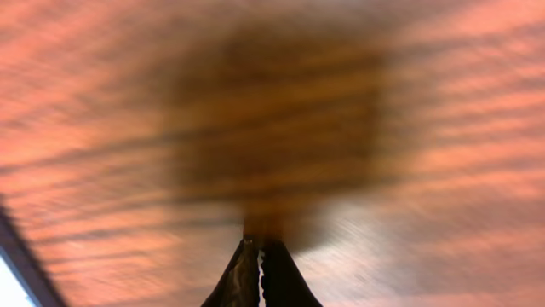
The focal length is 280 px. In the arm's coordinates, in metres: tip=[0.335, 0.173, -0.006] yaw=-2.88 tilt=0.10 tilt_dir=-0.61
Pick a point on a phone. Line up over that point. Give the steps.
Phone: at (27, 290)
Where the gripper would land: (269, 249)
Error right in the image ≈ -0.091 m
Error up in the image ≈ -0.020 m
Image right, in the arm's axes = (cos(yaw), sin(yaw)) = (cos(-2.88), sin(-2.88)) = (-0.966, -0.259)
Image up, in the arm's axes = (-sin(yaw), cos(yaw)) = (0.259, -0.966)
Move = error right × image right + error up × image up = -0.091 × (-0.966, -0.259) + (-0.020) × (0.259, -0.966) = (0.083, 0.043) m
Target = tip + move = (0.335, 0.173) + (0.083, 0.043) = (0.418, 0.216) m
Distance to move = √(0.083² + 0.043²) = 0.093 m
Lined up before the move (within 0.02 m)? 0.093 ≥ 0.02, so no
